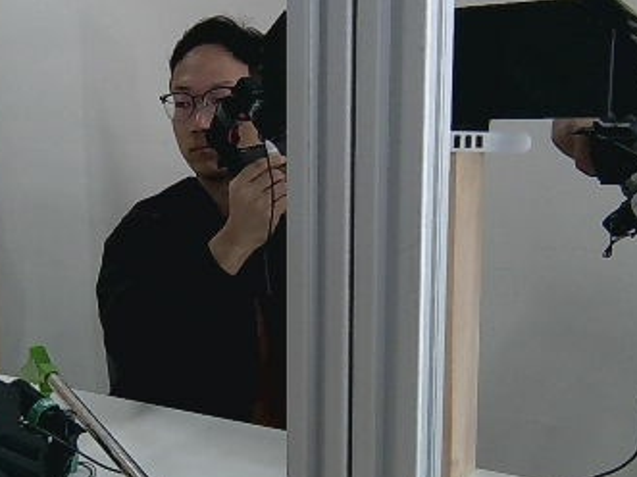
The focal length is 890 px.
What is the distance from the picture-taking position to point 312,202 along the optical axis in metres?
0.374

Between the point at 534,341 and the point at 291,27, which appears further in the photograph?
the point at 534,341

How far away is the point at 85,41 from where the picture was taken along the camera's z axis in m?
2.833

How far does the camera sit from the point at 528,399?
232.1cm

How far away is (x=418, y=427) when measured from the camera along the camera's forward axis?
14.28 inches

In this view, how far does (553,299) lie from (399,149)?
1994mm

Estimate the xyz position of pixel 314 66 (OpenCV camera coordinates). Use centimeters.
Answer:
(-0.2, -7.0, 36.8)

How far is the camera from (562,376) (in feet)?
7.453

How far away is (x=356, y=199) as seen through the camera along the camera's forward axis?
36.3 cm

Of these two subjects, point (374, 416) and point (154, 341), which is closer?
point (374, 416)

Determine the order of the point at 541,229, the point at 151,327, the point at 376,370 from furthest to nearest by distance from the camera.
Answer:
the point at 541,229, the point at 151,327, the point at 376,370

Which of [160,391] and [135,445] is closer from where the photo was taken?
[135,445]

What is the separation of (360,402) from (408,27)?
0.151 meters

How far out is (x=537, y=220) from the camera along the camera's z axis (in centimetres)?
226.2

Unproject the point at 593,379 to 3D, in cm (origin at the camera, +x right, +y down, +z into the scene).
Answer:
(66.4, 34.6, 224.0)

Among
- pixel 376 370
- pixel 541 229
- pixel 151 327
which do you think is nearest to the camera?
pixel 376 370

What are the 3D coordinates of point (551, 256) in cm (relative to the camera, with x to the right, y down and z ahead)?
(56.5, 4.6, 225.6)

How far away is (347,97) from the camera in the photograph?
0.360m

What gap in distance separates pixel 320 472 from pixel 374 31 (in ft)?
0.608

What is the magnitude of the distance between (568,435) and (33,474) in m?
1.746

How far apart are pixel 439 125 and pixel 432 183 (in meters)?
0.024

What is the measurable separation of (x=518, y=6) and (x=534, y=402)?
5.110ft

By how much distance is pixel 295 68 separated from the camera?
370 millimetres
